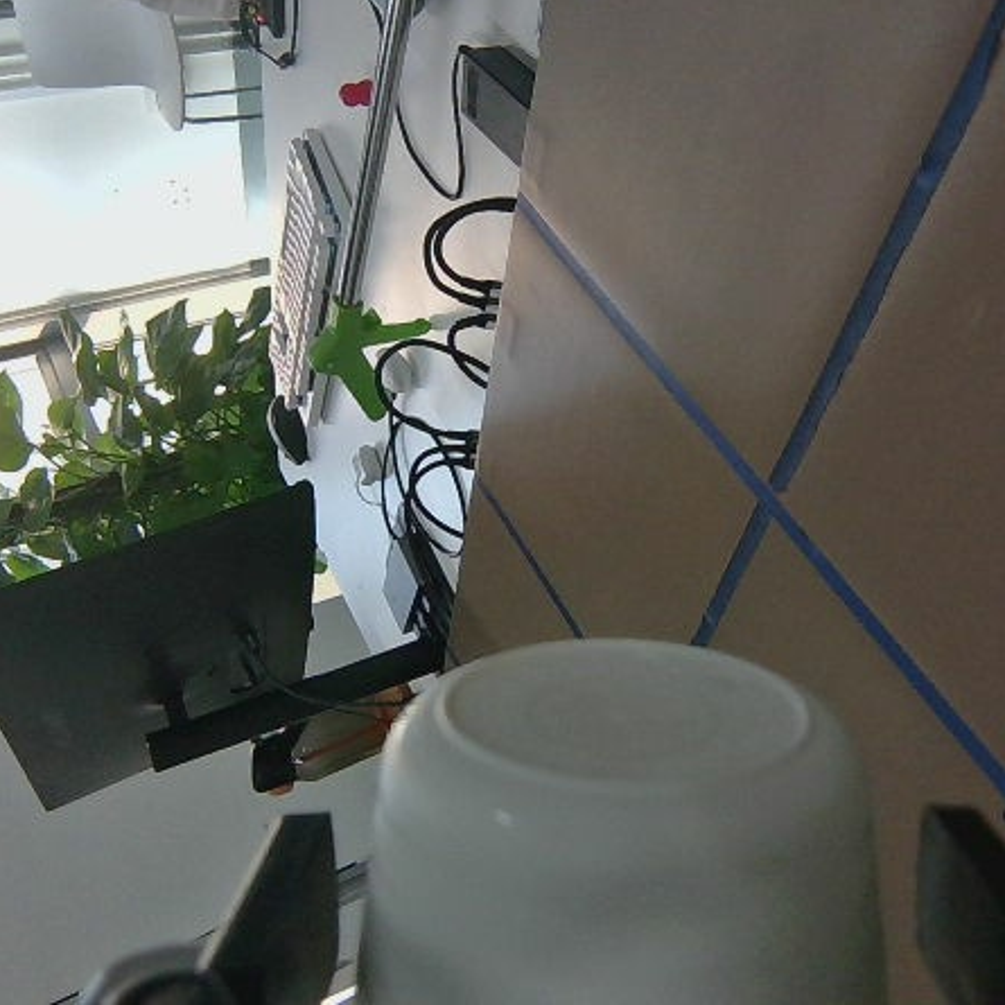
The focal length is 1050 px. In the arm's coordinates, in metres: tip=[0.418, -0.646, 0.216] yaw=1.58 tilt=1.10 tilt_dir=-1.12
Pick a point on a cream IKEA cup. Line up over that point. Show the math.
Cream IKEA cup: pixel (619, 823)
Spot straight below the gripper: (619, 841)
Gap right in the picture: about 0.023 m
Gap up in the picture: about 0.035 m
Picture right, in the arm's axes = (cos(yaw), sin(yaw)) = (cos(1.58), sin(1.58)) = (-0.009, 1.000)
Picture up, in the arm's axes = (-sin(yaw), cos(yaw)) = (-1.000, -0.009)
Move = gap right * picture right + gap up * picture up = 0.023 * (-0.009, 1.000) + 0.035 * (-1.000, -0.009) = (-0.035, 0.023) m
Goal = tip + move = (0.418, -0.646) + (-0.035, 0.023) = (0.383, -0.623) m
Distance to move = sqrt((-0.035)^2 + 0.023^2) = 0.042 m
Lined up already (within 0.02 m)? 0.042 >= 0.02, so no
